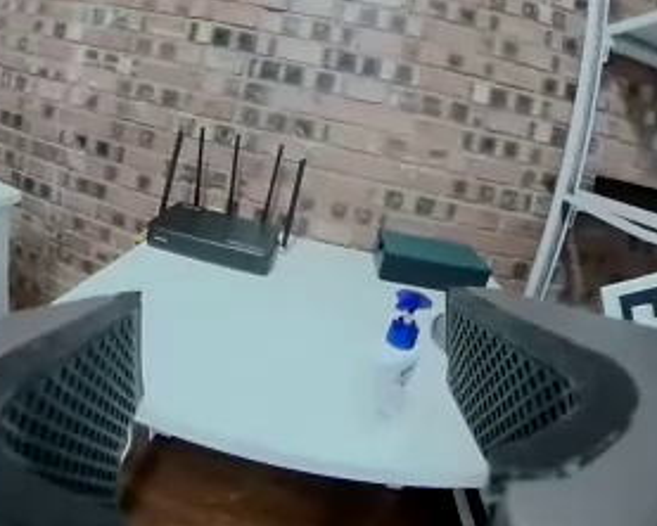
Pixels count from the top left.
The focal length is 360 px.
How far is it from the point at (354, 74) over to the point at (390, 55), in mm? ~99 millimetres.
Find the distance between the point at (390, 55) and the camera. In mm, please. ~736 millimetres.
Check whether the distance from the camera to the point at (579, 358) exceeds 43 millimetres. Yes.
